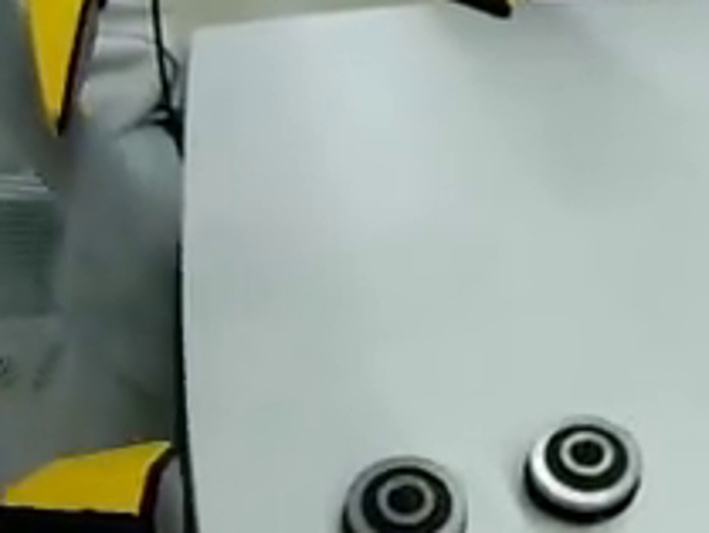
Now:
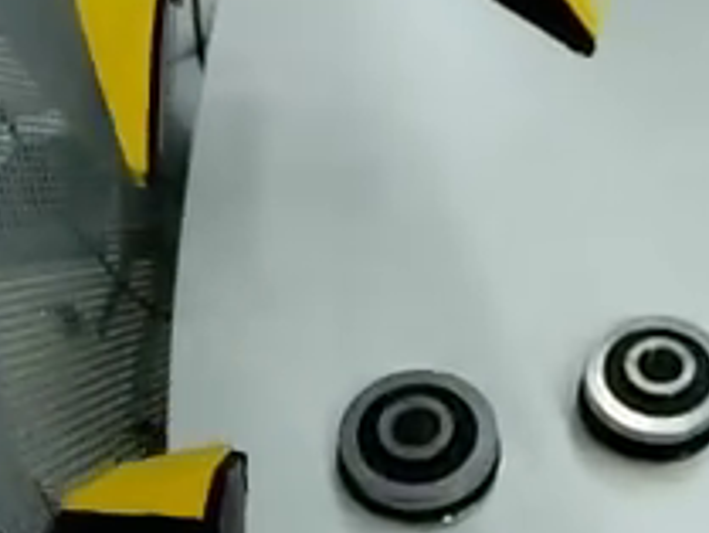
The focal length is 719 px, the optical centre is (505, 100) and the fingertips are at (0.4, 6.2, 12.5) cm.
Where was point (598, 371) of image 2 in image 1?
[540, 457]
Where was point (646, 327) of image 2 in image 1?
[575, 424]
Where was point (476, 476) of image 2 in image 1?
out of view
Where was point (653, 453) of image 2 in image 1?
[583, 518]
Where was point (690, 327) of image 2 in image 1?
[609, 424]
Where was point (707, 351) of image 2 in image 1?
[622, 442]
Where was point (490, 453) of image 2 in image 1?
[460, 519]
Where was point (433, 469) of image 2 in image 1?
[418, 530]
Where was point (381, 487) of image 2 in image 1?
out of view
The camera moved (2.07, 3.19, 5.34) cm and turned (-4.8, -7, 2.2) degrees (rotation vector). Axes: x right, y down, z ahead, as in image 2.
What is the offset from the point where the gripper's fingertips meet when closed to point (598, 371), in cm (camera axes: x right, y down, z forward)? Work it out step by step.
Match in image 1: (540, 457)
Lens distortion: large, but it mostly cancels out here
Without the rotation = (540, 457) rotated by (4.8, 7, -2.2) degrees = (638, 386)
Disparity in x = 638 - 598 = 40 px
Pixels from centre = 638 - 505 = 133 px
Depth = (focal length * move right - pixels from centre * move ahead) / disparity = (719 * 2.07 - 133 * 5.34) / 40 = (1488.33 - 710.22) / 40 = 778.11 / 40 = 19.5 cm
Right of the camera: about 2.7 cm
Down from the camera: about 7.8 cm
From the fingertips = (right, down, depth) - fingertips = (2.7, 7.8, 19.5) - (0.4, 6.2, 12.5) = (2.3, 1.6, 7.0) cm
Between the fingers? no
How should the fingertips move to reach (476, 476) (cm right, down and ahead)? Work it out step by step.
Match in image 1: out of view, so can't triangulate
Estimated depth: about 16.3 cm
Right of the camera: about -0.7 cm
Down from the camera: about 9.4 cm
From the fingertips = (right, down, depth) - fingertips = (-0.7, 9.4, 16.3) - (0.4, 6.2, 12.5) = (-1.1, 3.2, 3.8) cm
Between the fingers? no
